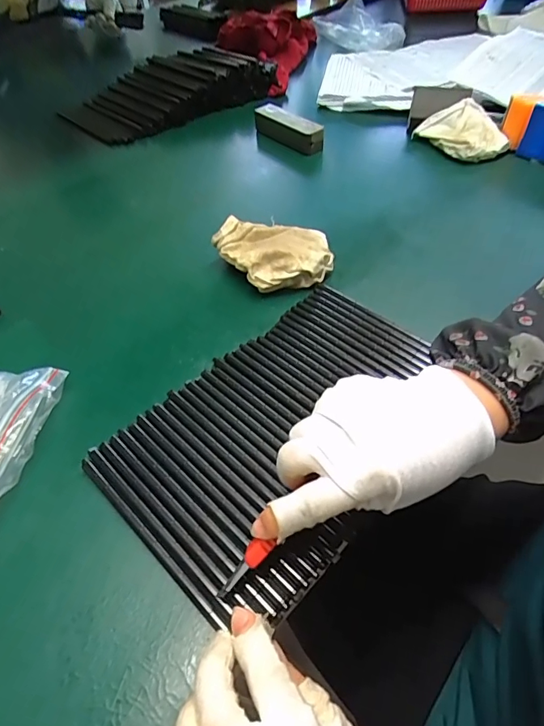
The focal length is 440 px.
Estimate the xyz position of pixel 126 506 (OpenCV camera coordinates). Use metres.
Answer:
(-0.099, 0.097, 0.297)

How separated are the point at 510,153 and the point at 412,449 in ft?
1.757

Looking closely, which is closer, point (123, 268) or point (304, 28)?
point (123, 268)

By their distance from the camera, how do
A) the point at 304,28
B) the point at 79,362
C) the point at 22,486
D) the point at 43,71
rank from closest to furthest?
1. the point at 22,486
2. the point at 79,362
3. the point at 304,28
4. the point at 43,71

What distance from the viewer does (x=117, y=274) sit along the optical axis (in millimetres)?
472

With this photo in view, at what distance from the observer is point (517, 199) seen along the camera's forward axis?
0.542 m

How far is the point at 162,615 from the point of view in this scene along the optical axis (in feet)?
0.842

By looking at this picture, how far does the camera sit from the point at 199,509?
291 millimetres

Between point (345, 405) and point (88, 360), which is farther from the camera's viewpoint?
point (88, 360)

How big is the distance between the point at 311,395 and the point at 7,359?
0.284 metres

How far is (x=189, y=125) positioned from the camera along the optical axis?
2.380ft

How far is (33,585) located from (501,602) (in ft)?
1.175

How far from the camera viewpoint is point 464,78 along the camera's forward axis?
69.2cm

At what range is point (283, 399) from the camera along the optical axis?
1.125 ft

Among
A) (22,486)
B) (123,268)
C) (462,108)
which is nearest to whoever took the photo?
(22,486)

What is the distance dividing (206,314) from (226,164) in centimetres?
33.5

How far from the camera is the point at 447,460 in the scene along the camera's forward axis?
236mm

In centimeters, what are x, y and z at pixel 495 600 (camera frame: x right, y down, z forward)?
(18.8, 19.9, 36.7)

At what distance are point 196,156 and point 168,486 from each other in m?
0.540

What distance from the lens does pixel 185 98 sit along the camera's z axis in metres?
0.699

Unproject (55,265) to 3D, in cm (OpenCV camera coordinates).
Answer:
(-24.2, -10.8, 48.6)

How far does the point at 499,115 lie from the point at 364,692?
0.762m
